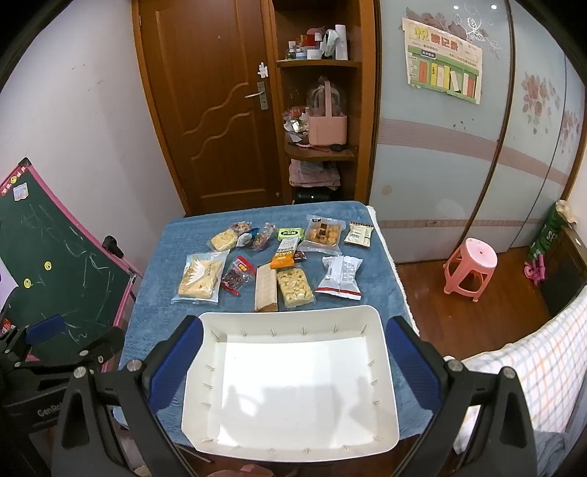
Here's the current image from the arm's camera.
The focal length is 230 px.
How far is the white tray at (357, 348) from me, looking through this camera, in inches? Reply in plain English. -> The white tray at (357, 348) sits 15.2 in from the camera.
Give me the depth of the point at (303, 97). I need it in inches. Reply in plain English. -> The camera sees the point at (303, 97) at a depth of 44.4 in.
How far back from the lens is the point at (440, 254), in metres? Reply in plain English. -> From the viewpoint of this photo, the point at (440, 254) is 1.288 m away.
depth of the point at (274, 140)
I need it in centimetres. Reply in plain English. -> Along the camera's viewing axis, the point at (274, 140) is 137.4 cm out.
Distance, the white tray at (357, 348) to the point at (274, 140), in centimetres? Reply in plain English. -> From the white tray at (357, 348) to the point at (274, 140) it is 138.3 cm.
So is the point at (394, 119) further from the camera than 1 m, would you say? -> No
